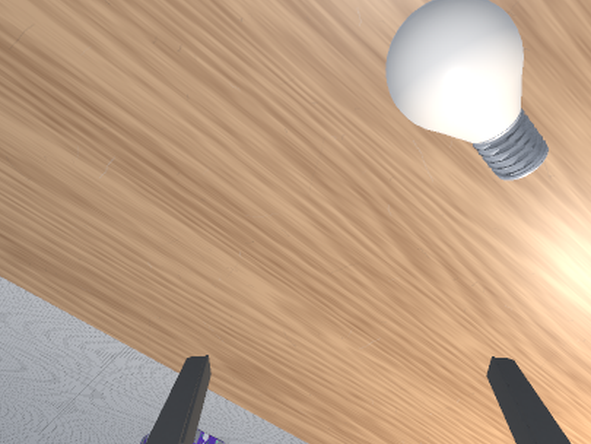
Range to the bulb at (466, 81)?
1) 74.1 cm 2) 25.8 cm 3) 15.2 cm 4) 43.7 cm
3
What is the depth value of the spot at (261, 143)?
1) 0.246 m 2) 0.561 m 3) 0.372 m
1
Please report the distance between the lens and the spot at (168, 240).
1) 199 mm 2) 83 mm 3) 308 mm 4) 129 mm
3
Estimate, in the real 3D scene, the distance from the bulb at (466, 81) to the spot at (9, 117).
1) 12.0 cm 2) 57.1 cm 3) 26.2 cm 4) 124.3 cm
3
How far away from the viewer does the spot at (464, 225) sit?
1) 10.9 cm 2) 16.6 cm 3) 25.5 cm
3
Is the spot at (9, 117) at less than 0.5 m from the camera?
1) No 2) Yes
2
